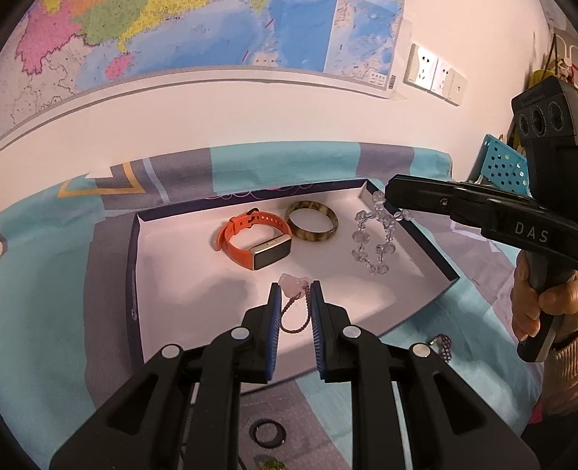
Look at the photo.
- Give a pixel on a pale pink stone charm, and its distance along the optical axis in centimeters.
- (292, 281), 13cm
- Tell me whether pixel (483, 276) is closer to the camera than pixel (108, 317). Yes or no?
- No
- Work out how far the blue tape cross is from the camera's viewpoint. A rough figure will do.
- I can't answer that: there isn't a blue tape cross in the photo.
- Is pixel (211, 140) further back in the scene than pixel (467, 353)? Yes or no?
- Yes
